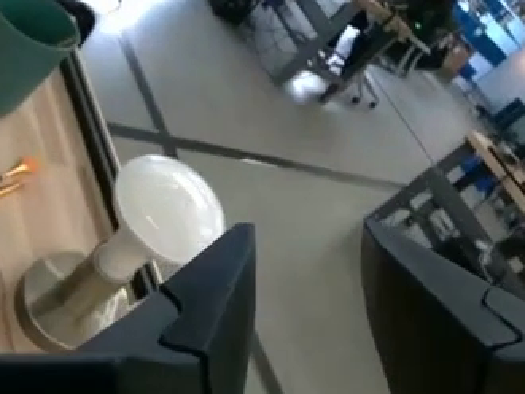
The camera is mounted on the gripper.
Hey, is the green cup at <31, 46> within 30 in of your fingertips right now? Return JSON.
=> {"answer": true}
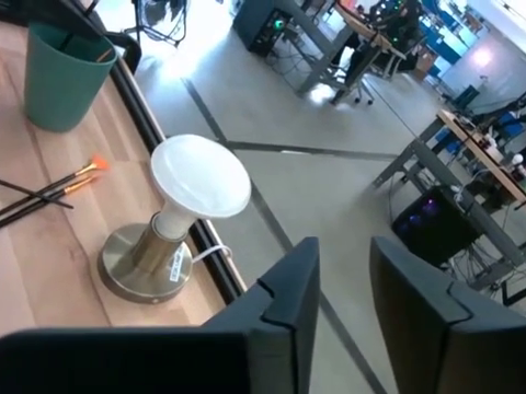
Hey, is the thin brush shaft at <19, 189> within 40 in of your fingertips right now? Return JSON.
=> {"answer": true}
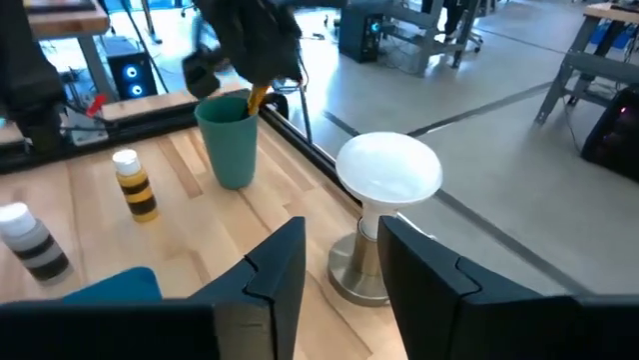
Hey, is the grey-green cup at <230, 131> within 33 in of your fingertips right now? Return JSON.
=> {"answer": true}
